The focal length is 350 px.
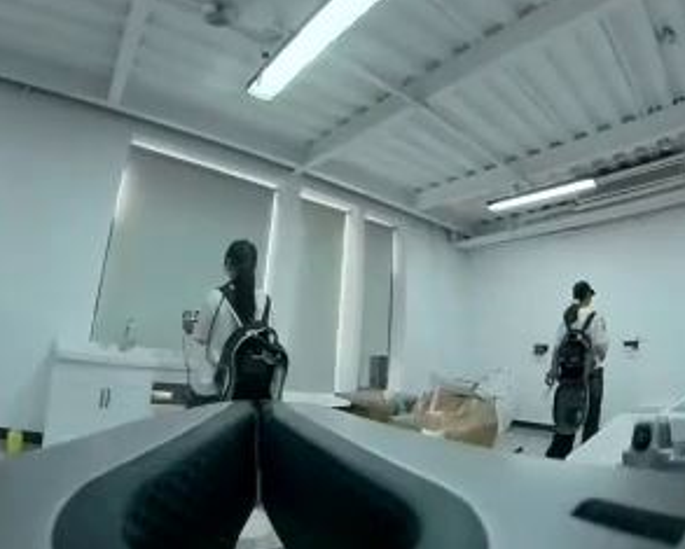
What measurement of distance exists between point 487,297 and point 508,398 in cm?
153.8

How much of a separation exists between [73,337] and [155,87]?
2339 millimetres

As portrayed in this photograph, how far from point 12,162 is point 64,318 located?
143.4cm

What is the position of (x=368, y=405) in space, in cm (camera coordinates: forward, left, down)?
(335.9, -26.7, 124.1)

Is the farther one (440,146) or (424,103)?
(440,146)

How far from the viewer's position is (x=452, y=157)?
3.965m

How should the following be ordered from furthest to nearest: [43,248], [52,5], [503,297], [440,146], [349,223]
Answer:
[503,297] → [349,223] → [440,146] → [43,248] → [52,5]

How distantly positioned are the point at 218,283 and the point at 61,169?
1.867 metres

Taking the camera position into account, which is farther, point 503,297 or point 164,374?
point 503,297

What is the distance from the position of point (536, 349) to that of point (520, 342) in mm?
268

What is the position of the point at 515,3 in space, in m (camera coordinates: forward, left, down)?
(1.854, -1.202, -1.665)

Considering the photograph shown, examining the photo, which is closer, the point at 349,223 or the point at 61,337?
the point at 61,337

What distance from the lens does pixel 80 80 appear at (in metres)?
2.185

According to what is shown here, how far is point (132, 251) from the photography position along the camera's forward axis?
2814 mm

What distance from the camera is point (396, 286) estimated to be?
16.876 ft

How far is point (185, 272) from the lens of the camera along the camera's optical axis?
10.422 ft

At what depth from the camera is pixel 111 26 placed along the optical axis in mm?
1793

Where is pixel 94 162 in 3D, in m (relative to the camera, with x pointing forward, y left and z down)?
(2.531, 2.185, -0.984)

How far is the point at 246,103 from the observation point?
9.562ft

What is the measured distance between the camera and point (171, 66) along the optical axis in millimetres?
2312

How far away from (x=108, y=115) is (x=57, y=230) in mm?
1213

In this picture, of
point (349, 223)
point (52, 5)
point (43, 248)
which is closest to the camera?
point (52, 5)

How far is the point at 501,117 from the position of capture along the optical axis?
3.129 meters
